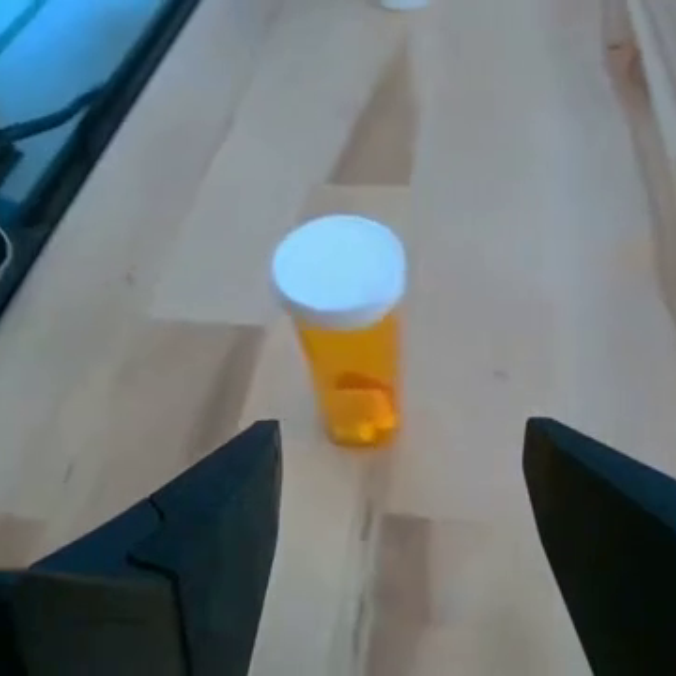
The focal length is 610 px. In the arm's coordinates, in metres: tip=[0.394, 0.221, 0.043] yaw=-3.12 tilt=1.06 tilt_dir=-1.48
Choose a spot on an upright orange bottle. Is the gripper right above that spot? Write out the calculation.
Upright orange bottle: pixel (344, 329)
Going straight down, the gripper lands at: (422, 547)
Gap right in the picture ≈ -0.013 m
Gap up in the picture ≈ 0.022 m
Picture right, in the arm's axes = (cos(yaw), sin(yaw)) = (cos(-3.12), sin(-3.12)) = (-1.000, -0.022)
Picture up, in the arm's axes = (-sin(yaw), cos(yaw)) = (0.022, -1.000)
Move = gap right × picture right + gap up × picture up = -0.013 × (-1.000, -0.022) + 0.022 × (0.022, -1.000) = (0.013, -0.022) m
New position = tip + move = (0.394, 0.221) + (0.013, -0.022) = (0.407, 0.199) m
Distance to move = √(0.013² + (-0.022)²) = 0.026 m
Lined up (within 0.02 m)? 0.026 ≥ 0.02, so no
